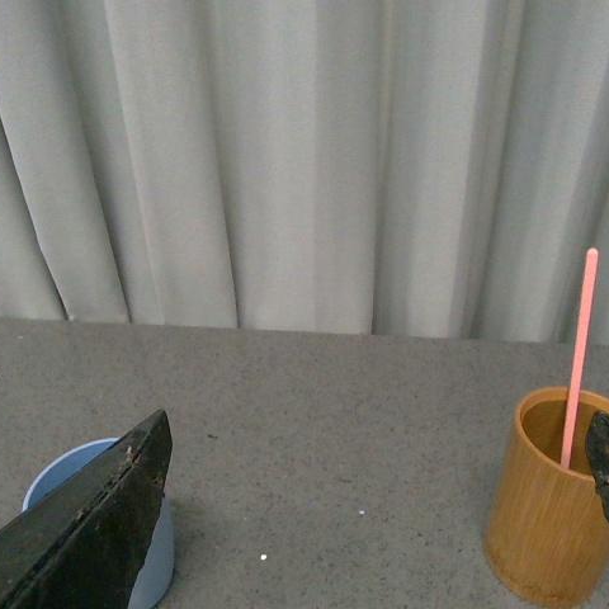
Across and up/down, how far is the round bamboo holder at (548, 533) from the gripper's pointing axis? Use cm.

Right: 12.8 cm, down: 20.6 cm

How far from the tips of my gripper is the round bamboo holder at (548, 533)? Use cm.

Approx. 27.3 cm

